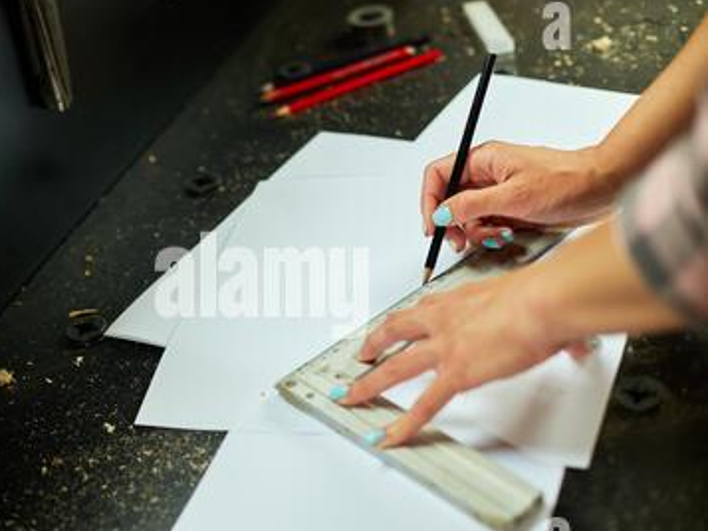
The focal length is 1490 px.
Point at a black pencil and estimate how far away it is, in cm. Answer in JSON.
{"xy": [461, 161], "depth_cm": 103.0}
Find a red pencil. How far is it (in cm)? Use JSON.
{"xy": [359, 82], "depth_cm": 125.3}
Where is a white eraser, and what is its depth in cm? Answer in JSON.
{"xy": [488, 28], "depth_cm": 129.4}
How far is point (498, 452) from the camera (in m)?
0.888
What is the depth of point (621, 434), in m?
0.904
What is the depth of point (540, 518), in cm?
85.5
